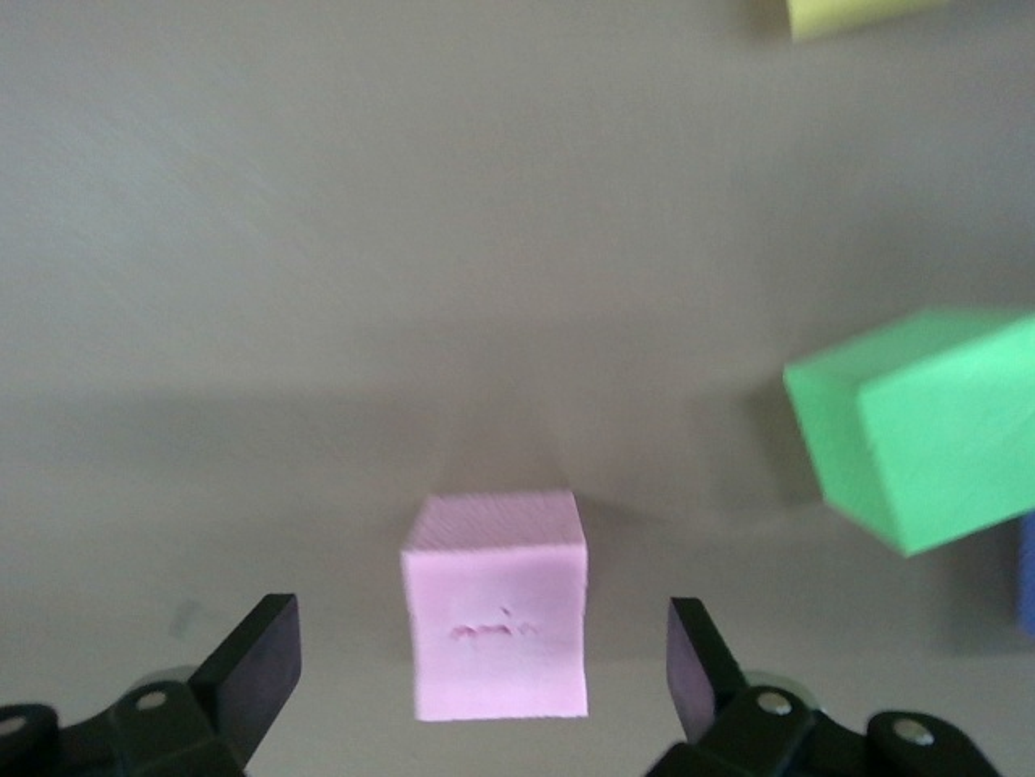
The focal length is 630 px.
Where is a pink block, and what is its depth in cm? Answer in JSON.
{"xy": [494, 562], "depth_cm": 20.5}
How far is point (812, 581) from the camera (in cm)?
26.8
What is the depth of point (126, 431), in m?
0.260
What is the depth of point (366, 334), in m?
0.253
